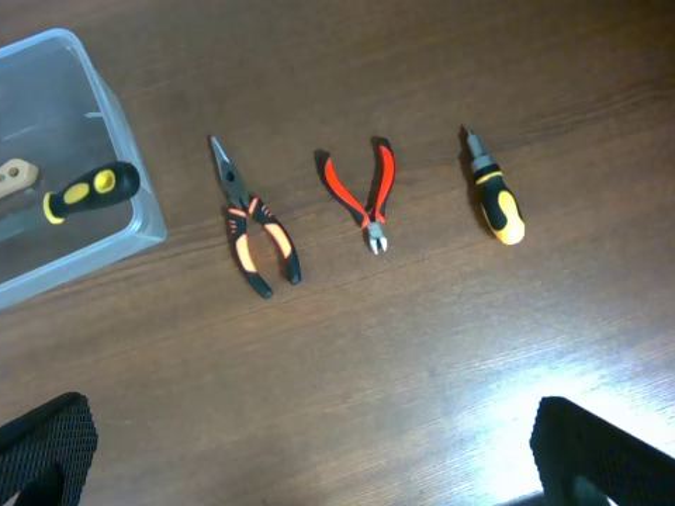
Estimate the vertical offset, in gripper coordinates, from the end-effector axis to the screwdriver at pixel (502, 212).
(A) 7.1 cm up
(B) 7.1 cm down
(B)
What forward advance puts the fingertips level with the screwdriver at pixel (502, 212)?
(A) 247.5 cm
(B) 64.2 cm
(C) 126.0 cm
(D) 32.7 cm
(D)
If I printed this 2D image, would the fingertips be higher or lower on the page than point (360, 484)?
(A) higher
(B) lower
(A)
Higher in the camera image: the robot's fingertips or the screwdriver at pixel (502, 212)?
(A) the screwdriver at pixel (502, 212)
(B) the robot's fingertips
(A)
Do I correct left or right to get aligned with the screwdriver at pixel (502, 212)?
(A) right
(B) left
(A)
